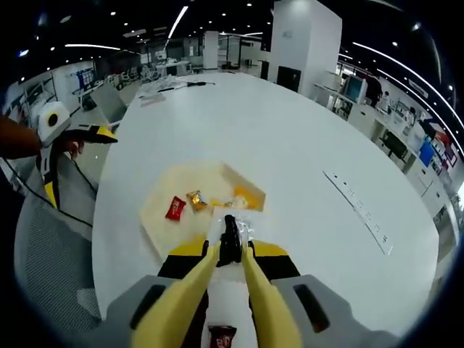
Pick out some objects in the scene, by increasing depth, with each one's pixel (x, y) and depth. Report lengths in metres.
red wrapped candy: [174, 212], 0.249 m
gold wrapped candy: [195, 199], 0.273 m
white pillar: [214, 54], 4.753 m

